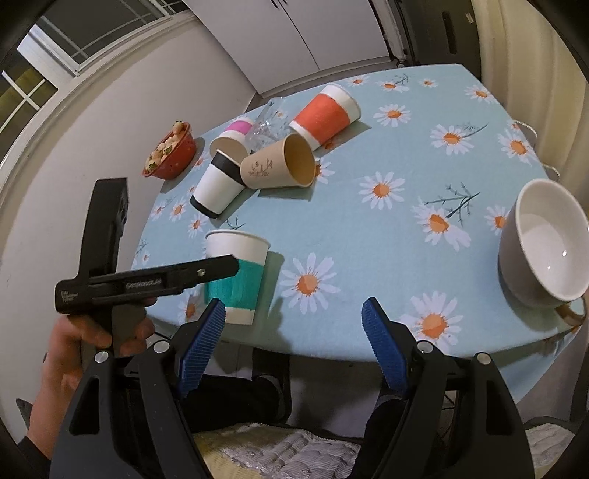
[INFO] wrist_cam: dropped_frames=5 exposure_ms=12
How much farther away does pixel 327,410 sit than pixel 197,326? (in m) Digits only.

0.413

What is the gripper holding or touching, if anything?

The gripper's jaws are open and empty, with nothing held between them.

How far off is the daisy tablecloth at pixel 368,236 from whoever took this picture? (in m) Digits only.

0.224

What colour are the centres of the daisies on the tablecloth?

The centres of the daisies are orange.

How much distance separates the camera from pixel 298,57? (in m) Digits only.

1.136

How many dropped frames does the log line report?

The log line reports 5 dropped frames.

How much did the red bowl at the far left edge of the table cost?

I can't tell what the bowl cost from a photo.

